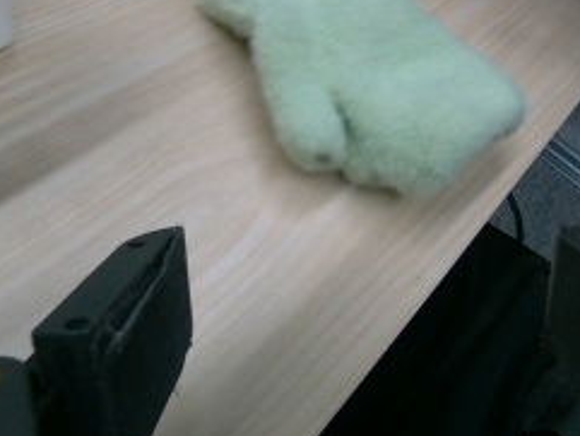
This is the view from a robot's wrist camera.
Operator: Estimate the real-world distance between the spot at (18, 140) and the spot at (285, 362). Tell me briefly.
Robot: A string stretched from the spot at (18, 140) to the spot at (285, 362) would measure 0.093 m.
Operator: How far is the spot at (18, 140) from where the picture was taken? Tell me briefly.
Robot: The depth of the spot at (18, 140) is 0.146 m.
Operator: Note to self: check how much farther the spot at (292, 54) is from the camera than the spot at (285, 362). Tell me briefly.
Robot: In this image, the spot at (292, 54) is behind the spot at (285, 362) by roughly 0.028 m.
